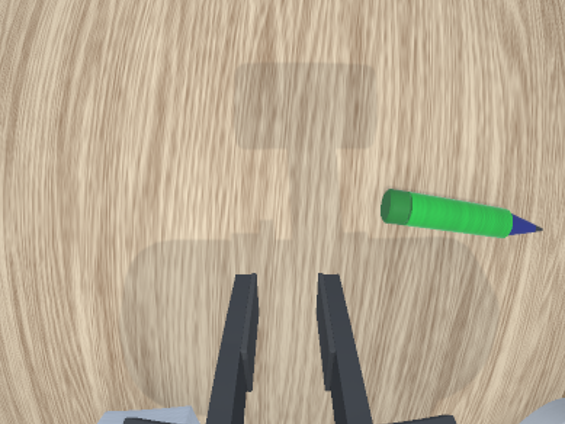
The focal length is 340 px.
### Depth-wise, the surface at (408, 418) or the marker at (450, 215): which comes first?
marker at (450, 215)

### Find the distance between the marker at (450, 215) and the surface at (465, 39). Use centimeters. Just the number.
8.9

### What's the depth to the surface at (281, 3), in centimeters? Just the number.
13.0

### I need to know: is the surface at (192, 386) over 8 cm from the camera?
Yes.

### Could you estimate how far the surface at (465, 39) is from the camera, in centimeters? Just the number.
13.2

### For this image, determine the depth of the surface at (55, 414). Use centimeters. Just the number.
14.9

